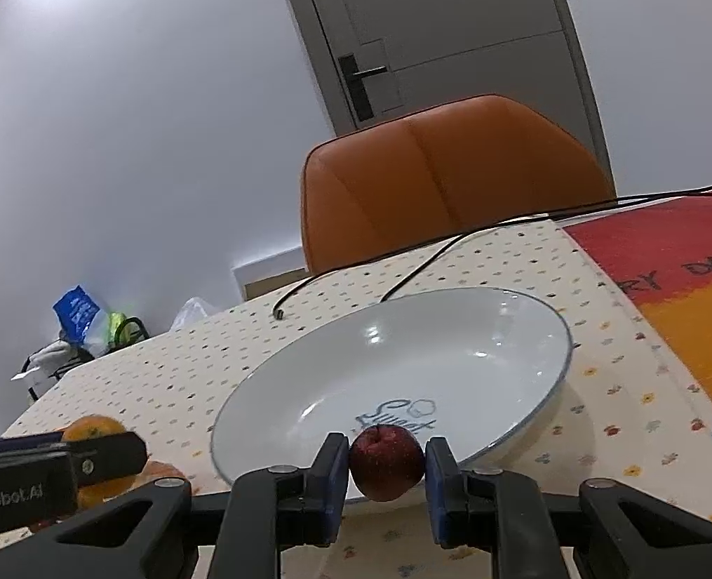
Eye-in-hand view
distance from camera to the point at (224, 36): 1.66 m.
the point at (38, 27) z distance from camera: 1.67 m.
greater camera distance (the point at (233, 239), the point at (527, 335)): The point at (233, 239).
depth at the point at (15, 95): 1.77 m.
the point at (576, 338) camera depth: 0.31 m.
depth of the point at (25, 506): 0.12 m.
